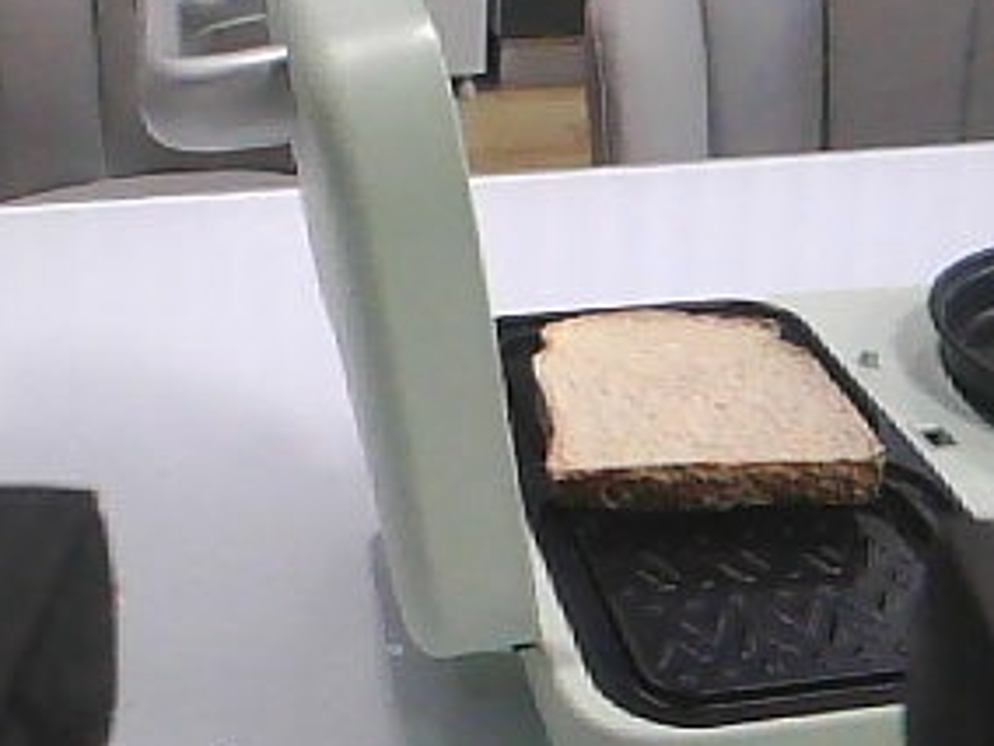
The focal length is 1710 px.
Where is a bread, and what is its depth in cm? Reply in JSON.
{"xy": [670, 408], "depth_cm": 56.4}
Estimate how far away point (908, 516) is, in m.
0.528
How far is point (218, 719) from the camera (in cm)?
52.9
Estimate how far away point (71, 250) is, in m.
0.869
